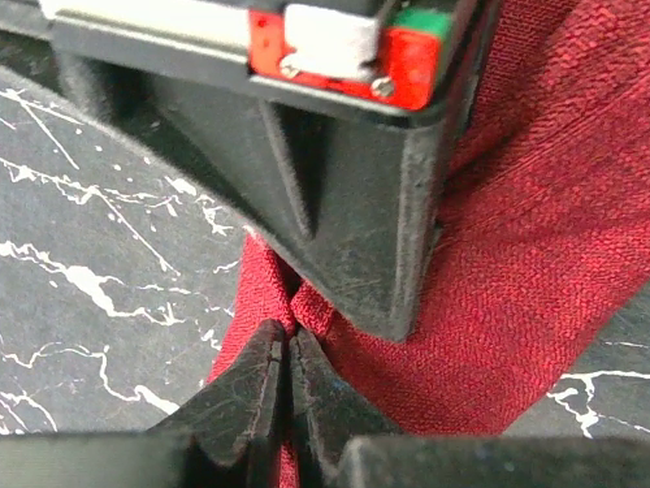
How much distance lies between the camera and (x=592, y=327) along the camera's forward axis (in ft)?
0.43

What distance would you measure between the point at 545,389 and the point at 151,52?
12.2cm

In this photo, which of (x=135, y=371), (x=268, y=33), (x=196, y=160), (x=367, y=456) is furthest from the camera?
(x=135, y=371)

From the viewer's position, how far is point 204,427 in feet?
0.26

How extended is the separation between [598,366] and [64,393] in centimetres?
21.8

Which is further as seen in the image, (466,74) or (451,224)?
(451,224)

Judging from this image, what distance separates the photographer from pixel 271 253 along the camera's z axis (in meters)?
0.15

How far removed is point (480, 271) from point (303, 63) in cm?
8.2

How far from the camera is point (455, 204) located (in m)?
0.12

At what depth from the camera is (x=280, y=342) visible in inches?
5.02

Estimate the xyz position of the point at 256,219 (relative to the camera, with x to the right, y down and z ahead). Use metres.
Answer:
(-0.014, -0.005, 0.117)

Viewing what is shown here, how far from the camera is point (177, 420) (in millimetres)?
82

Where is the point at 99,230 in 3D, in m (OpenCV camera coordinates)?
(-0.087, -0.005, 0.213)

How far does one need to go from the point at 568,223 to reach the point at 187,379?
14.9 cm

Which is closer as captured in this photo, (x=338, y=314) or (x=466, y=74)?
(x=466, y=74)

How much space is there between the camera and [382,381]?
0.471 feet

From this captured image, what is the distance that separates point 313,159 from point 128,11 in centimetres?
4.0

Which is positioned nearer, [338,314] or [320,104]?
[320,104]

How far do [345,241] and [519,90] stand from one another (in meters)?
0.04

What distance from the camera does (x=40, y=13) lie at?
7.7 cm

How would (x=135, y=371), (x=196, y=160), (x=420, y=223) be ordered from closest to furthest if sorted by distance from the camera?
(x=420, y=223), (x=196, y=160), (x=135, y=371)

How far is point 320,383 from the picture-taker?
3.89 inches

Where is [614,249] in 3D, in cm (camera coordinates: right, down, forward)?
(6.1, 0.1, 12.2)
